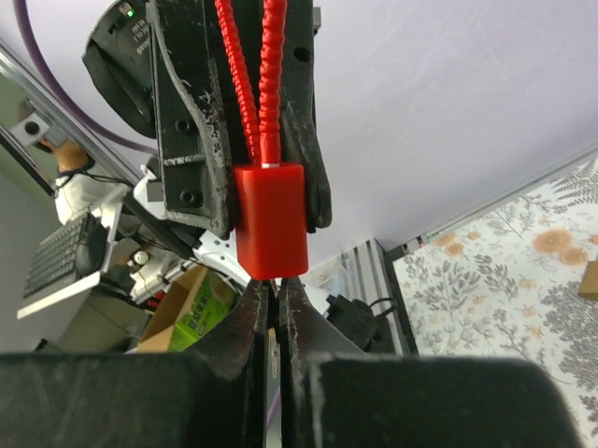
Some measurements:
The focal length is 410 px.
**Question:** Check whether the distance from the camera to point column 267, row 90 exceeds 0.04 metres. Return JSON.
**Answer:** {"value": true}

